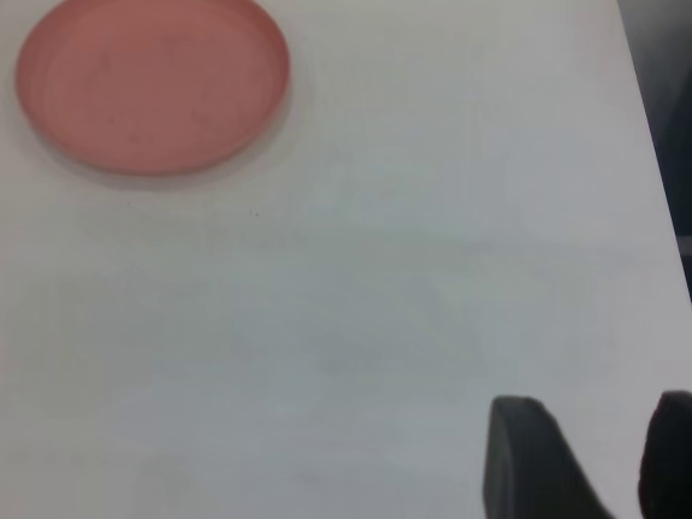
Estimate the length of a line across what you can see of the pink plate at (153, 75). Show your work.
Actual span ≈ 20.3 cm
Opposite edges: (17, 75), (288, 75)
Span in pixels = 288 - 17 = 271 px
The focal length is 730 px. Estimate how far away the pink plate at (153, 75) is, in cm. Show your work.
Distance = focal length × actual span / span in pixels = 730 × 20.3 / 271 = 54.7 cm
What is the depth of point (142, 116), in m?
0.551
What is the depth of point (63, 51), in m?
0.577
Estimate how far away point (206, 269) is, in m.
0.491
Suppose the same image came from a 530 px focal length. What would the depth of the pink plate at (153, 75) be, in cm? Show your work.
Distance = focal length × actual span / span in pixels = 530 × 20.3 / 271 = 39.7 cm
